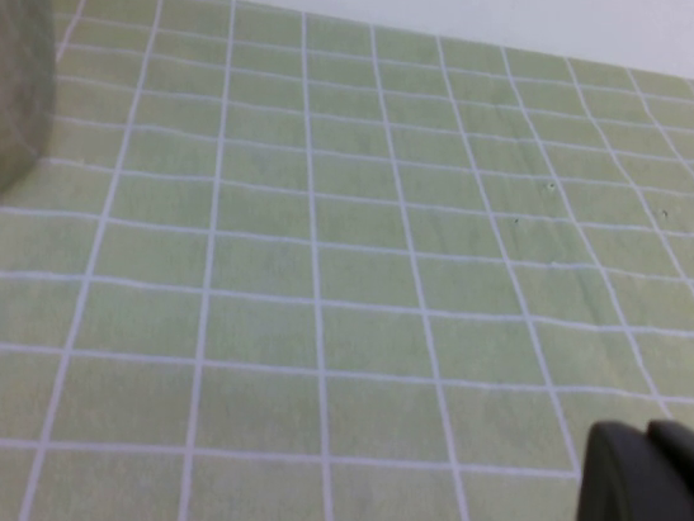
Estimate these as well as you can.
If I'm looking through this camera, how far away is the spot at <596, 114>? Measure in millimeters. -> 537 mm
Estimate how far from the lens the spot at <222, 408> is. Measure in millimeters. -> 289 mm
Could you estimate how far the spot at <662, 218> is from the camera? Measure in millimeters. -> 457 mm
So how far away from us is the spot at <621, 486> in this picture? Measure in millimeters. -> 96 mm
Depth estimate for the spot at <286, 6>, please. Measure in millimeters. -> 552 mm
